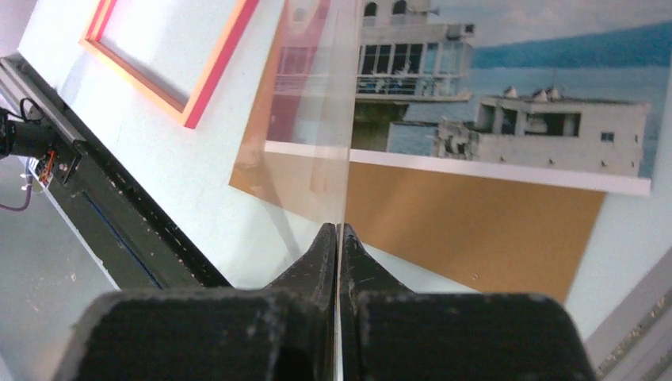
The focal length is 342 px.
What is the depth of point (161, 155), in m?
0.535
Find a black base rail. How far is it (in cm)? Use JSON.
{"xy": [119, 230], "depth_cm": 56.1}
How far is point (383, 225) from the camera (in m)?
0.376
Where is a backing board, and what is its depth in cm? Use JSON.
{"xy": [475, 230], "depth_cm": 33.7}
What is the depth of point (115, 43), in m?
0.603
